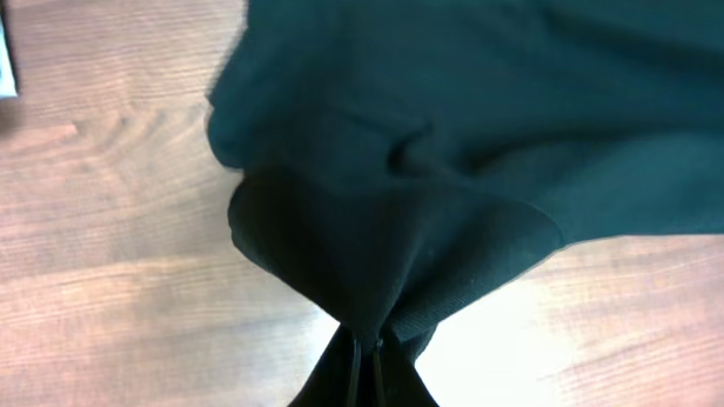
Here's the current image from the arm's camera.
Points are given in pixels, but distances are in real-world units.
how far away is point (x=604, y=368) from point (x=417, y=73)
35.3 centimetres

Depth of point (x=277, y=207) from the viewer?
30.7 centimetres

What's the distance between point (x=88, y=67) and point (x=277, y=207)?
18.2 centimetres

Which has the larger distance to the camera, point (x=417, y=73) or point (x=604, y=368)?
Point (x=604, y=368)

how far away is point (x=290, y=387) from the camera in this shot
36.4 centimetres

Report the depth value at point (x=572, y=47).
30.2 centimetres

